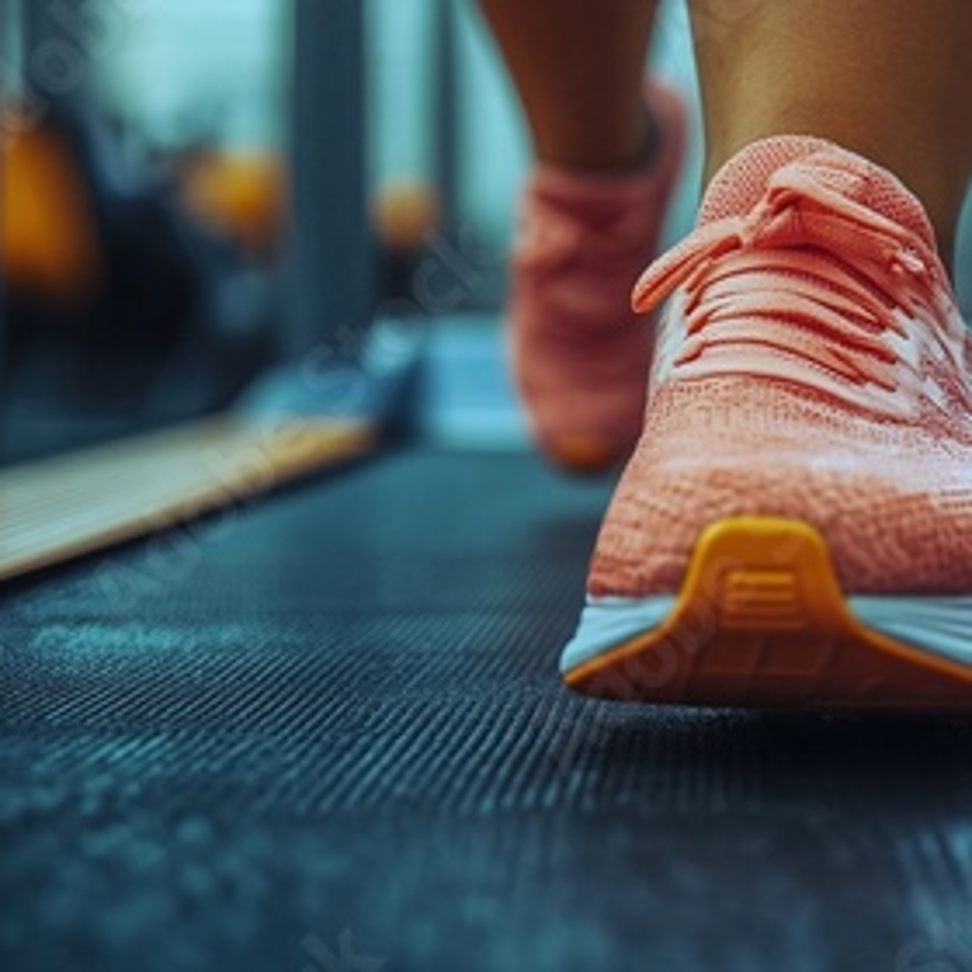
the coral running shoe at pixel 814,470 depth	595 mm
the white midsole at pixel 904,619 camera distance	582 mm
